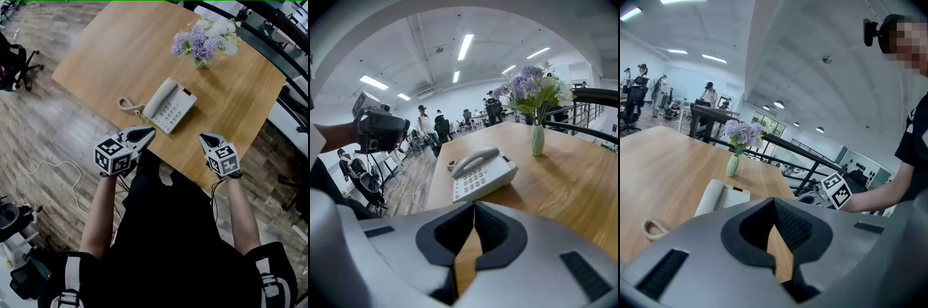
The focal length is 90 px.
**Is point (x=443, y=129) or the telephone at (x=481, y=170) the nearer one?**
The nearer one is the telephone at (x=481, y=170).

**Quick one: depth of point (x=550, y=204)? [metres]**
0.141 metres, roughly.

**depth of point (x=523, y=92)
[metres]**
About 0.184 metres from the camera.

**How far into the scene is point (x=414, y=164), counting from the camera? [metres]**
Approximately 3.273 metres.

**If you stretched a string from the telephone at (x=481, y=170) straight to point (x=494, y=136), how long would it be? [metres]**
I get 0.473 metres.

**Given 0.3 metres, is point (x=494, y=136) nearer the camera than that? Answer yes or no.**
no

